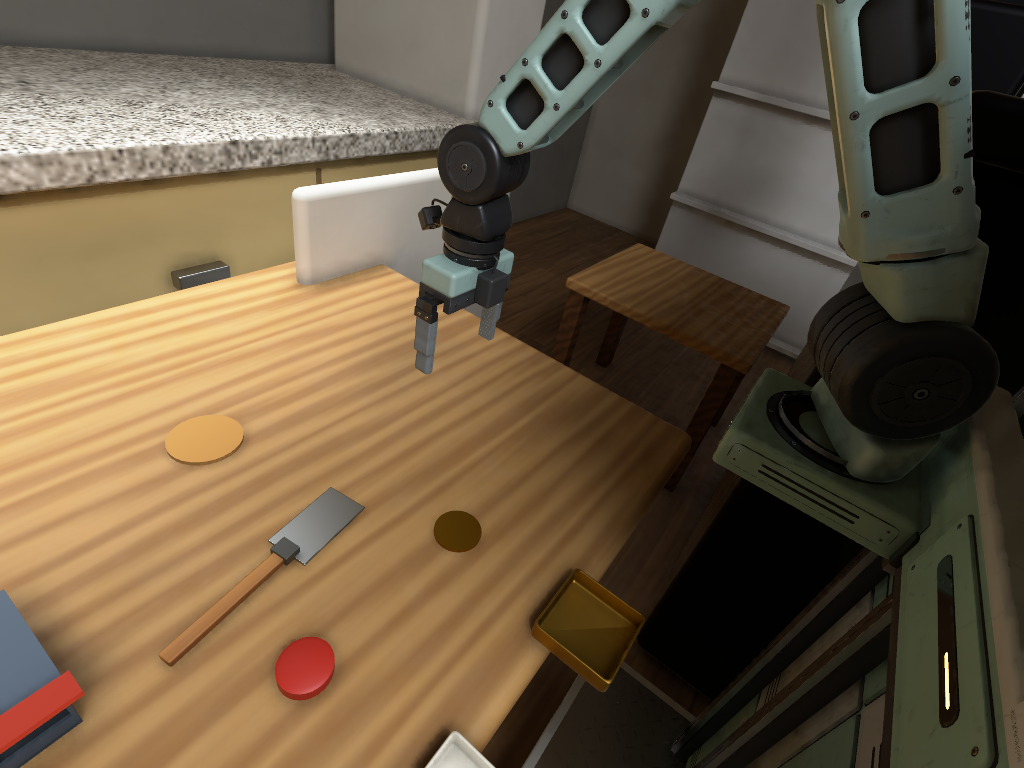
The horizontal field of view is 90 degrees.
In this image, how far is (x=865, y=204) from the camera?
39.3 cm

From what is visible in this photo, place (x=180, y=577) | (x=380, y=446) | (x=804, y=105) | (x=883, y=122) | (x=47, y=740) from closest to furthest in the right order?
(x=883, y=122) → (x=47, y=740) → (x=180, y=577) → (x=380, y=446) → (x=804, y=105)

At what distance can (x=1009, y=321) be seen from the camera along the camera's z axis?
673 mm

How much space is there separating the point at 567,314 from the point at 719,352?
0.529 m

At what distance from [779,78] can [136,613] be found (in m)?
3.038

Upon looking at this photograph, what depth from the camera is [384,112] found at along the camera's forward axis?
1.573 m

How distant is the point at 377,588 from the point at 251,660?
0.433ft

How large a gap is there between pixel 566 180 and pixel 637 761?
3902 mm

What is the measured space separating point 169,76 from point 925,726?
6.352ft

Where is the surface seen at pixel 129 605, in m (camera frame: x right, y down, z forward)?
(-0.375, 0.217, 0.506)

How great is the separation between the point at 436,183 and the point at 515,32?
2.867 feet

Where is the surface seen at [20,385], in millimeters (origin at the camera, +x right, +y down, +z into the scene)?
(-666, 2, 699)

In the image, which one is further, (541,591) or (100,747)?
(541,591)

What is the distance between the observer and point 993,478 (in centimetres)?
39.6

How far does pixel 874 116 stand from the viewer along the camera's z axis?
361 mm

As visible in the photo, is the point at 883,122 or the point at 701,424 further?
the point at 701,424

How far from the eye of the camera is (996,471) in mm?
404

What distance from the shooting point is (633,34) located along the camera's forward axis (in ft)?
1.274

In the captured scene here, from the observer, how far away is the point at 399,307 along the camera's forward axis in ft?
3.445

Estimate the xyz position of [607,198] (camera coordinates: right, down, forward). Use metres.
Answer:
(0.760, -1.476, 4.102)

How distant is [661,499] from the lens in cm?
183.0

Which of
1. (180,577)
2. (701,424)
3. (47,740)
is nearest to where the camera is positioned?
(47,740)

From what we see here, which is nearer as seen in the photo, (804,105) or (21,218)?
(21,218)
